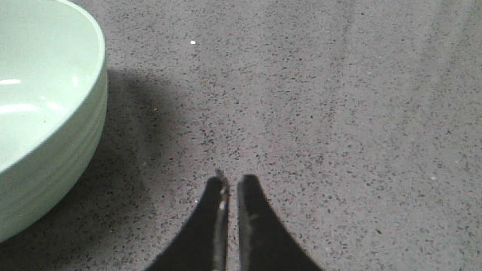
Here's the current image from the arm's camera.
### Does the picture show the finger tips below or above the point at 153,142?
below

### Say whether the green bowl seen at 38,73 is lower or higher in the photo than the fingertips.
higher

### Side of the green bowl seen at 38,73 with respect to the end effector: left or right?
left

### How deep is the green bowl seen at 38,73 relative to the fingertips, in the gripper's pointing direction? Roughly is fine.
approx. 21 centimetres

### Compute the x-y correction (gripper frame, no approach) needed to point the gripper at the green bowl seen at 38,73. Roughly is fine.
left: 15 centimetres, down: 2 centimetres

